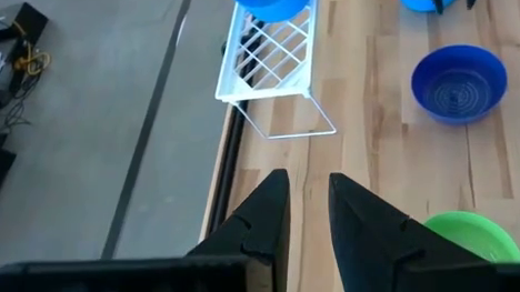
| forward distance from the gripper tips along the gripper's pointing direction to the green bowl seen at column 467, row 228 | 26.1 centimeters |
| the green bowl seen at column 467, row 228 alignment move from the tool axis | Right 21.3 centimeters / down 20.5 centimeters |
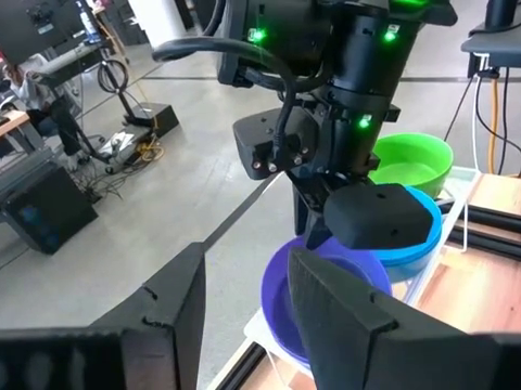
| forward distance from the gripper tips along the gripper's pointing direction to the purple bowl seen at column 358, row 261 | 21.9 centimeters |
| the purple bowl seen at column 358, row 261 alignment move from the tool axis | Right 13.3 centimeters / down 12.8 centimeters |
